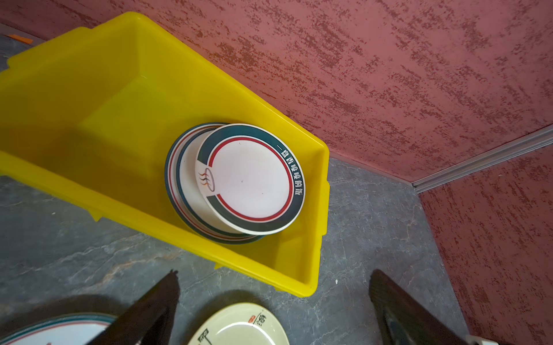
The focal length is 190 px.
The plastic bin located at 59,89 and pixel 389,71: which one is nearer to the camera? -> Checking the plastic bin located at 59,89 against pixel 389,71, the one with less depth is the plastic bin located at 59,89.
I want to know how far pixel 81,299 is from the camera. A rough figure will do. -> Pixel 81,299 sits 205 mm from the camera.
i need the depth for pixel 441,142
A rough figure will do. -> The depth at pixel 441,142 is 542 mm.
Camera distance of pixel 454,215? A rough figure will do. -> Pixel 454,215 has a depth from the camera of 648 mm.
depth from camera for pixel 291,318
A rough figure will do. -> Measured from the camera, pixel 291,318 is 301 mm away.
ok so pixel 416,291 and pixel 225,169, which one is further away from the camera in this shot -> Looking at pixel 416,291 and pixel 225,169, the one further back is pixel 416,291.
